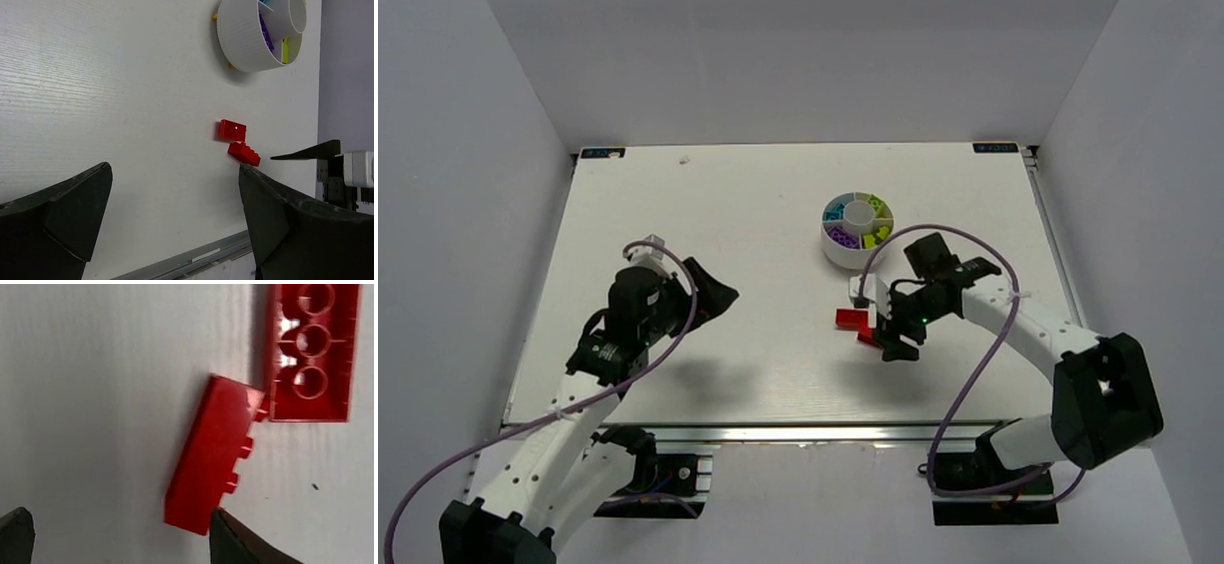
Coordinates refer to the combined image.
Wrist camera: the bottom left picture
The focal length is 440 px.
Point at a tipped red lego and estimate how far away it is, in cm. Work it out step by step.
Location: (211, 454)
Opposite edges: (186, 530), (241, 383)
Span in the image = √((241 - 186)² + (530 - 383)²) = 157 px
Real span ≈ 6.3 cm
Depth = focal length · real span / span in the image = 440 · 6.3 / 157 = 17.7 cm
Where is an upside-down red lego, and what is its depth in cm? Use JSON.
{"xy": [316, 335], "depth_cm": 17.1}
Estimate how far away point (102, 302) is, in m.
0.192
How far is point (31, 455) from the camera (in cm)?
21.2
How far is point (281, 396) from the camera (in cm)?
17.7
